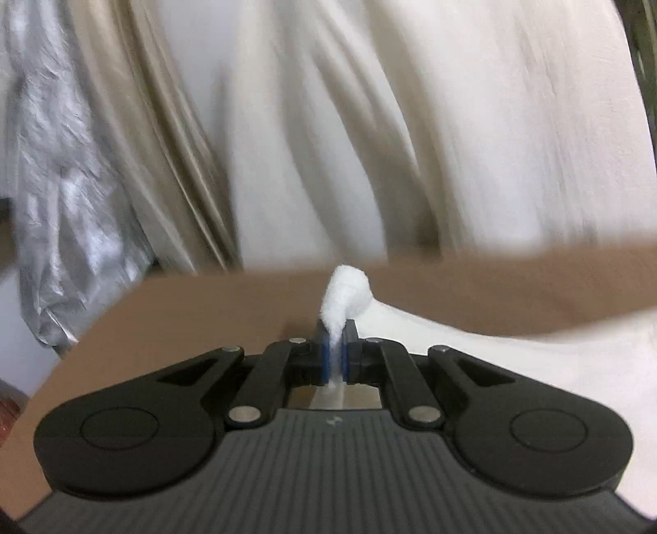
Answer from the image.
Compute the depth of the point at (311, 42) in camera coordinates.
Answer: Approximately 33 centimetres
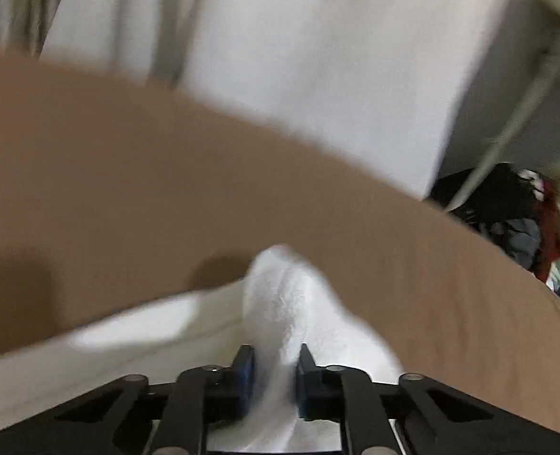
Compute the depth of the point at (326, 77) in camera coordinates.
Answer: Approximately 51 centimetres
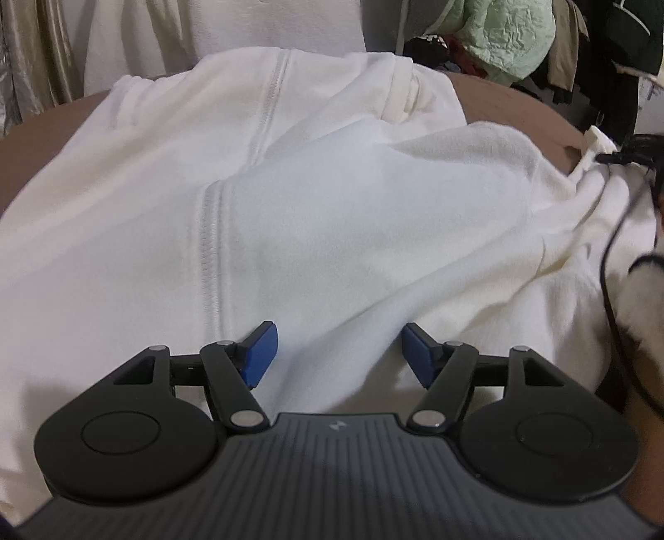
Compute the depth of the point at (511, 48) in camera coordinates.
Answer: Approximately 69 centimetres
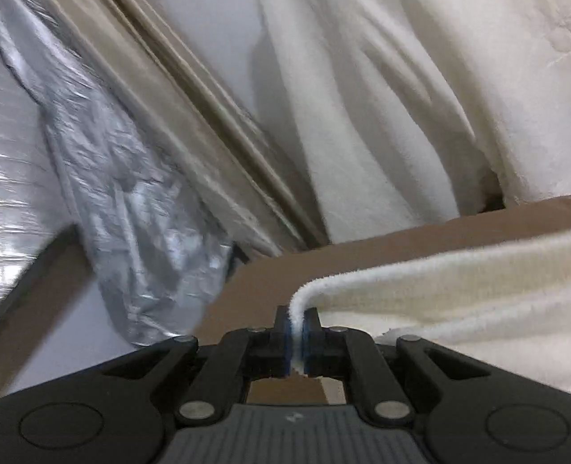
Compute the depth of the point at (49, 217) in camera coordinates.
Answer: Approximately 66 centimetres
